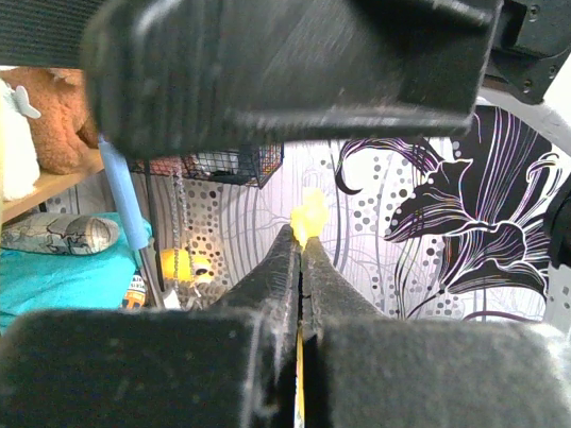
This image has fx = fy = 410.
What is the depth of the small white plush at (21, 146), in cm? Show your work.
Actual size ~ 11.0 cm
Endpoints: (19, 86), (23, 197)
Size in pixels = sqrt((23 - 19)**2 + (197 - 86)**2) = 111 px
Depth = focal length * actual size / size in pixels = 410 * 11.0 / 111 = 40.6 cm
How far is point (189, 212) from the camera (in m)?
0.89
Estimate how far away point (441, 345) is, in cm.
3.3
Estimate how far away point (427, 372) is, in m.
0.03
